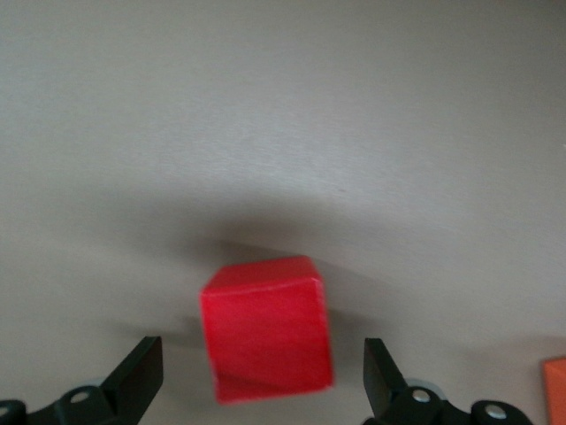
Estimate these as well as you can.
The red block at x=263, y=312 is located 3.3 cm from the end effector's fingertips.
